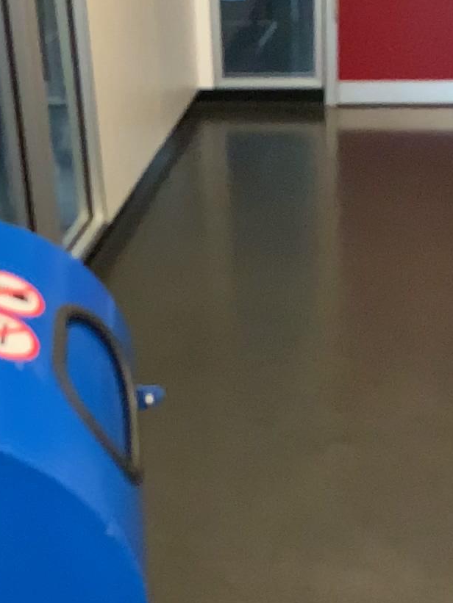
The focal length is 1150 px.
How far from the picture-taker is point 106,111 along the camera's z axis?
3617mm

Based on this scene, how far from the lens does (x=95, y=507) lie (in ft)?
2.76

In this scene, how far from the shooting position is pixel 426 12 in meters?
4.64

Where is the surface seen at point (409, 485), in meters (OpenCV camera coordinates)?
(0.39, 0.39, 2.48)

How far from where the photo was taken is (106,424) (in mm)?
983

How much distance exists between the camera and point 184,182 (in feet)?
13.5

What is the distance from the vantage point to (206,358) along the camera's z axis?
9.78 ft

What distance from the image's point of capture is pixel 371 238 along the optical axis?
3625 mm

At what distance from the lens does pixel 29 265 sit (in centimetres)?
104

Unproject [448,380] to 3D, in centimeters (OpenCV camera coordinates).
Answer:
(54, 19, 285)

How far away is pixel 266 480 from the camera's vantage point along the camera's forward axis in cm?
252
